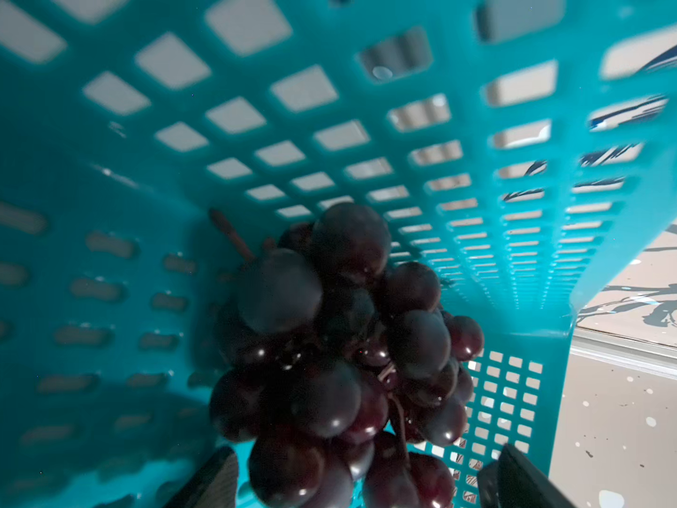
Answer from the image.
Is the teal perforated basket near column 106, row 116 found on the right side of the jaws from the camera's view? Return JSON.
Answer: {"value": false}
